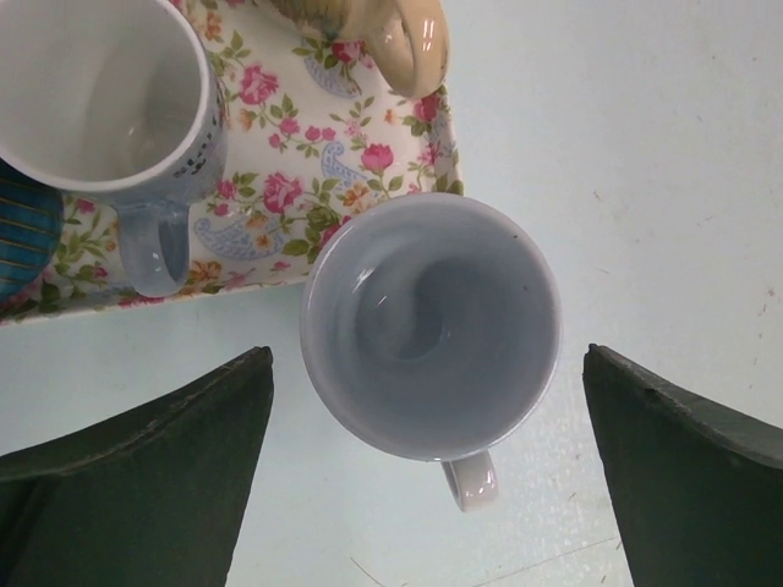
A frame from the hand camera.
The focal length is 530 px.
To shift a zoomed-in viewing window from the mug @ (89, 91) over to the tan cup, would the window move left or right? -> Right
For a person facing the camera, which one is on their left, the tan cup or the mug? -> The tan cup
